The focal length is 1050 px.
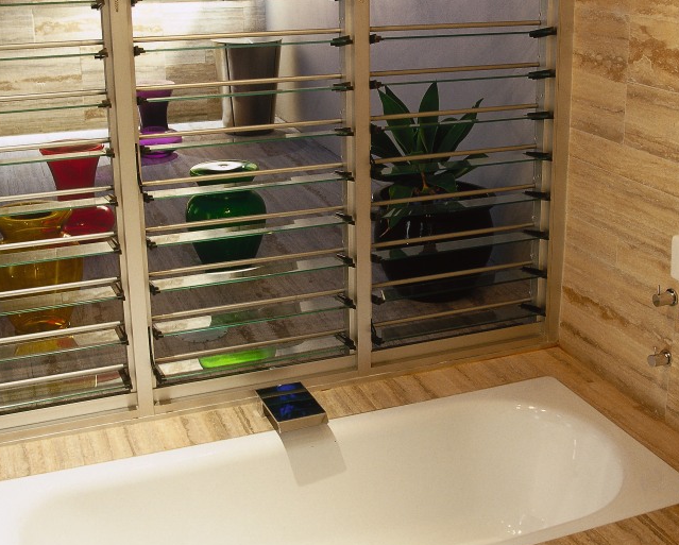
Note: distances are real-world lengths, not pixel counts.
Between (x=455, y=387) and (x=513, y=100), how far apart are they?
3.16ft

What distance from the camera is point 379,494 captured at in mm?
3113

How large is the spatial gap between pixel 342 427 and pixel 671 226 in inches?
44.1

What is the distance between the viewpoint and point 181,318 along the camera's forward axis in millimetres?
3223

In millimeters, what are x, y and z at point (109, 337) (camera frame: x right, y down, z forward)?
(-739, 204, 3476)

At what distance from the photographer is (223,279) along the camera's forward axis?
3.27 metres

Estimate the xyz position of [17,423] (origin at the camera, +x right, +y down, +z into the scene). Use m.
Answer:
(-0.93, 0.43, 3.15)

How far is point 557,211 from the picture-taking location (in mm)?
3513

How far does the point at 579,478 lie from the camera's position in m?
3.05

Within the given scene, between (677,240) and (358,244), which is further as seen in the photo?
(358,244)

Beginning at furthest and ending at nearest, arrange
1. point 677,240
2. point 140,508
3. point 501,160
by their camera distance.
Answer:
point 501,160
point 140,508
point 677,240

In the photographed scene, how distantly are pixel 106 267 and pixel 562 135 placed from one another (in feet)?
5.18

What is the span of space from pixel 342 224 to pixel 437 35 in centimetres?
68

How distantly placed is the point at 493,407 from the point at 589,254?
617mm

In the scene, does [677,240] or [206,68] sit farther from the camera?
[206,68]

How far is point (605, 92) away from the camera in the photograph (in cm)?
322

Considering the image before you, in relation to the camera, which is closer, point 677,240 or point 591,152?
point 677,240

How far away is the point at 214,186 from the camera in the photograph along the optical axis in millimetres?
3151

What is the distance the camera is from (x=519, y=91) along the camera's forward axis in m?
3.44

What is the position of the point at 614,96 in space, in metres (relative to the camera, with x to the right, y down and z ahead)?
(0.85, -0.54, 3.17)

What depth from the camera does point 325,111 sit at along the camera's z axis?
327cm

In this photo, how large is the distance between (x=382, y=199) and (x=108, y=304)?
0.95m

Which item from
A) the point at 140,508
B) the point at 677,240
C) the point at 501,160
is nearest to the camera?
the point at 677,240
